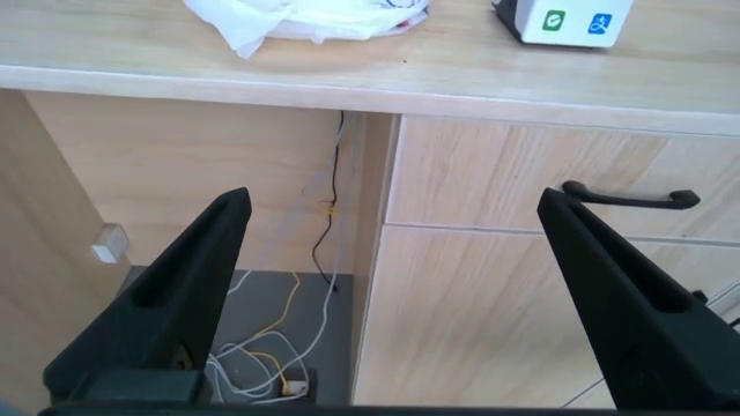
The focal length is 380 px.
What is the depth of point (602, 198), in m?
0.353
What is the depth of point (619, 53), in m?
0.333
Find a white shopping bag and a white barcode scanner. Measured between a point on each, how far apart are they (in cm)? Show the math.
White shopping bag: at (248, 21), depth ≈ 27.9 cm
White barcode scanner: at (546, 22), depth ≈ 33.6 cm
Gap across the image ≈ 25.1 cm
Depth gap = 33.6 - 27.9 = 5.7 cm
Total distance = √(gap across the image² + depth gap²) = √(25.1² + 5.7²) = 25.7 cm
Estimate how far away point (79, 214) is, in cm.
101.1
